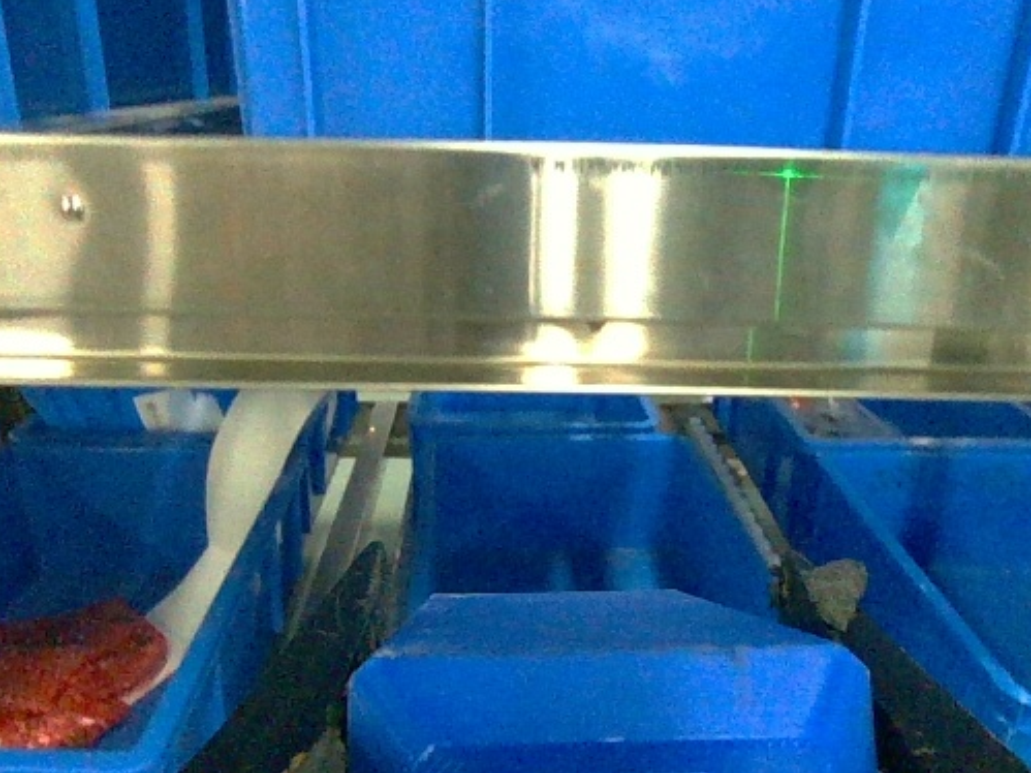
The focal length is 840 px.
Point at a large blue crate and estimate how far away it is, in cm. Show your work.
Position in the image: (536, 728)
Opposite edges: (350, 732), (870, 732)
Size in pixels = 870 - 350 = 520 px
Physical size ≈ 4.1 cm
Distance from the camera = focal length · physical size / size in pixels = 840 · 4.1 / 520 = 6.6 cm
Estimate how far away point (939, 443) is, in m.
1.00
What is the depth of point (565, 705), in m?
0.06
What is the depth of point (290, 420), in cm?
91.8
